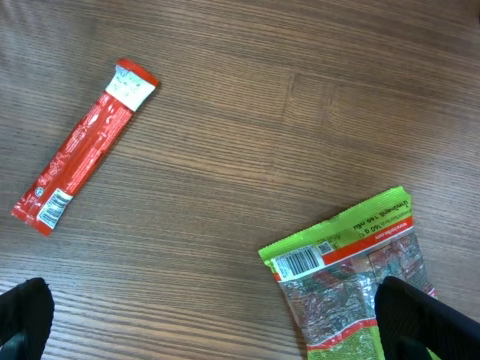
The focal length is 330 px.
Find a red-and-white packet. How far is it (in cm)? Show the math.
Location: (38, 209)
Opposite edges: (29, 224), (141, 67)
Apparent size = √((141 - 29)² + (224 - 67)²) = 193 px
Actual size ≈ 15.2 cm
Depth = focal length · actual size / apparent size = 330 · 15.2 / 193 = 26.0 cm
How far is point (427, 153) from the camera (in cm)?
29.2
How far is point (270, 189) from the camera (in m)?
0.279
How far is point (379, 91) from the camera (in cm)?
28.1
